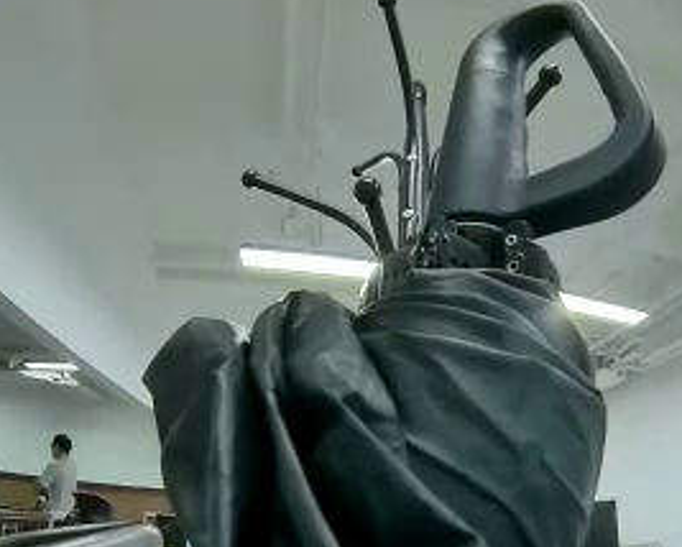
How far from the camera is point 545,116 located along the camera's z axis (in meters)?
2.724

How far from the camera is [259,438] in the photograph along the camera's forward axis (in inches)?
3.04

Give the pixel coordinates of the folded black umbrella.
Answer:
(384,494)

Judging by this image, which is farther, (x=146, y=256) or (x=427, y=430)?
(x=146, y=256)

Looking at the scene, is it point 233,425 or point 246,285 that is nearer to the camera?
point 233,425

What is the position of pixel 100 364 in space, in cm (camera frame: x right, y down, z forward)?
(-221.7, 68.7, 330.0)

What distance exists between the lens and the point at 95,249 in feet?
11.884

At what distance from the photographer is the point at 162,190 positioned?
3439mm

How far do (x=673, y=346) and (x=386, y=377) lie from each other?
5.203 metres

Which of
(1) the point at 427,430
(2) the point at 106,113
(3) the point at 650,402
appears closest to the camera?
(1) the point at 427,430

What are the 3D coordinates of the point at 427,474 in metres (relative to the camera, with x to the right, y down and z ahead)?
(0.018, 0.041, 0.071)

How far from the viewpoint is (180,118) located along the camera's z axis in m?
2.938

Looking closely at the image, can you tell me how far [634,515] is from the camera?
3222 mm

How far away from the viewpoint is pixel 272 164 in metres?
3.261

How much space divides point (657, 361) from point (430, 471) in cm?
543.8

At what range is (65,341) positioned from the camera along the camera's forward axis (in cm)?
276.6

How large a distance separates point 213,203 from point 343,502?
12.318ft

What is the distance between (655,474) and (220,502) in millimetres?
5349
